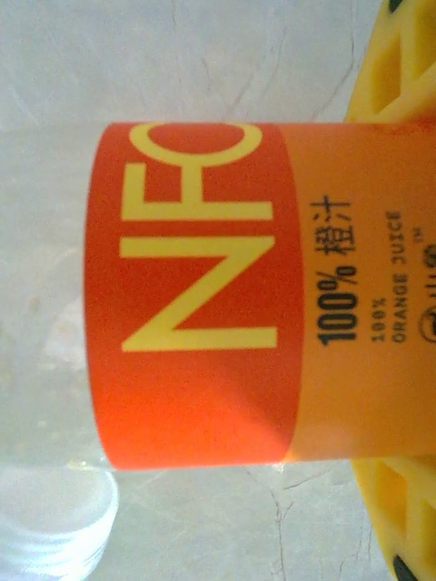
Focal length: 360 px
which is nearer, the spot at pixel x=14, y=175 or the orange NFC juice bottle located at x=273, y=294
orange NFC juice bottle located at x=273, y=294
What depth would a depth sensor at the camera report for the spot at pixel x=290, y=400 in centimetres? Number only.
5
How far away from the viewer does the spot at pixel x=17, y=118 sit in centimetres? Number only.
11
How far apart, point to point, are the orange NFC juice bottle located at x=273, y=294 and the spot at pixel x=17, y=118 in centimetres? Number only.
11
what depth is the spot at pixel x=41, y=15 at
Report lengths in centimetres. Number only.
11
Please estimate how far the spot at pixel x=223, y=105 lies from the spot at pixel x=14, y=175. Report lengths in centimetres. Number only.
7
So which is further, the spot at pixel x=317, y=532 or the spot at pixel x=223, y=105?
spot at pixel x=317, y=532
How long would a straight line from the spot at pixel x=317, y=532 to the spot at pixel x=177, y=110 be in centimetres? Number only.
17
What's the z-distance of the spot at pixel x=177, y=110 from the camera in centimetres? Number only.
12
